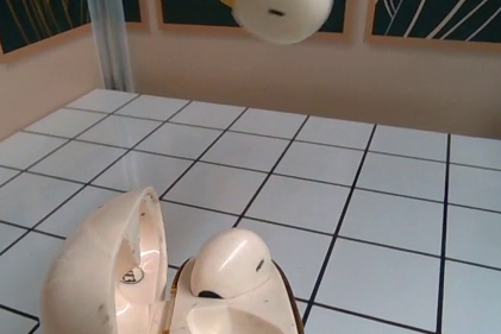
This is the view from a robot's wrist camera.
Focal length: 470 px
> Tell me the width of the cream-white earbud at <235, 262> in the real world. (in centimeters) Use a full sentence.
The cream-white earbud at <235, 262> measures 1.5 centimeters across.
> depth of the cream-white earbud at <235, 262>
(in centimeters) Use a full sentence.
In camera coordinates, the cream-white earbud at <235, 262> has a depth of 8.1 centimeters.
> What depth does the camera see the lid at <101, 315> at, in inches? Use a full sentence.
The range from the camera to the lid at <101, 315> is 2.5 inches.
